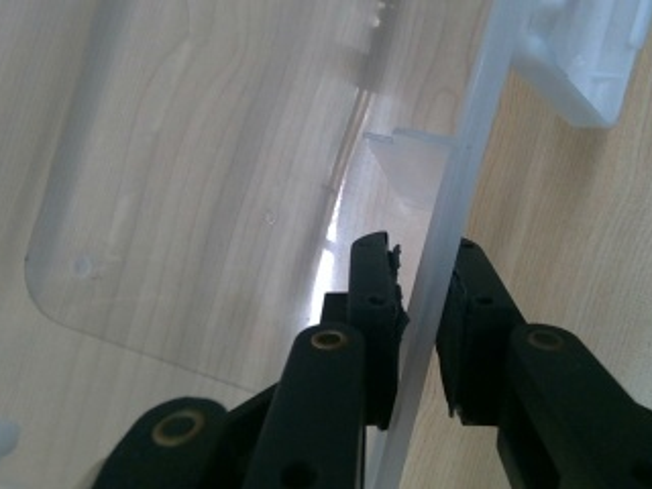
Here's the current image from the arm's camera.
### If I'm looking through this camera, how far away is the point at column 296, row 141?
19.0 cm.

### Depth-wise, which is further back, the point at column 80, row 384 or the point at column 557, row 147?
The point at column 80, row 384.

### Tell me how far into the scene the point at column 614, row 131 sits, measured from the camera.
16.0 cm.

